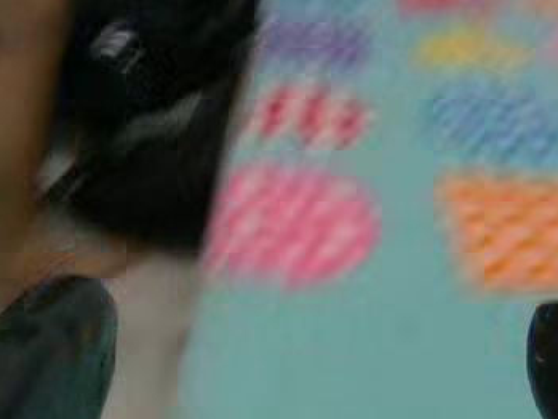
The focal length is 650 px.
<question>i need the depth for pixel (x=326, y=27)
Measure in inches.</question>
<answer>30.4 in</answer>
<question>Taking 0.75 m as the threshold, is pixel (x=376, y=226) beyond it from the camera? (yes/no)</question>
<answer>no</answer>
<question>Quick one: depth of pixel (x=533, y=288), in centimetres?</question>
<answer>38.9 cm</answer>
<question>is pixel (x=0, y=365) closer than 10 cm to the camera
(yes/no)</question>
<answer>yes</answer>
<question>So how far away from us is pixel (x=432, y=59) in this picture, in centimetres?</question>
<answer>70.2 cm</answer>
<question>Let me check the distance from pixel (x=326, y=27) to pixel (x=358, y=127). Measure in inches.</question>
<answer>9.8 in</answer>
